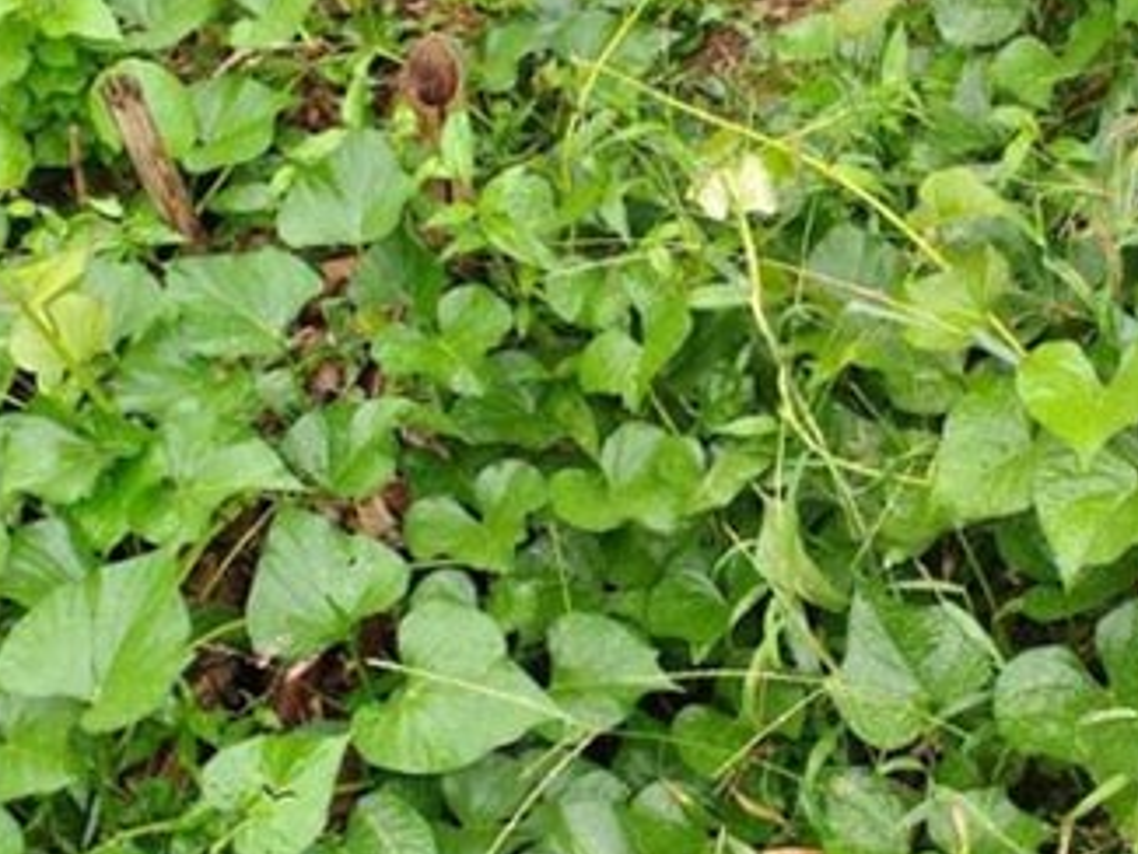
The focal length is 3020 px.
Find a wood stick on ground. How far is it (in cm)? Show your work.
Location: (152, 159)
Edge pixels: (110, 78), (197, 250)
Apparent size = √((197 - 110)² + (250 - 78)²) = 193 px
Actual size ≈ 10.8 cm
Depth = focal length × actual size / apparent size = 3020 × 10.8 / 193 = 169.0 cm
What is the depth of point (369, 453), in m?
1.54
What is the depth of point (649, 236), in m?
1.63
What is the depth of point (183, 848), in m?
1.42
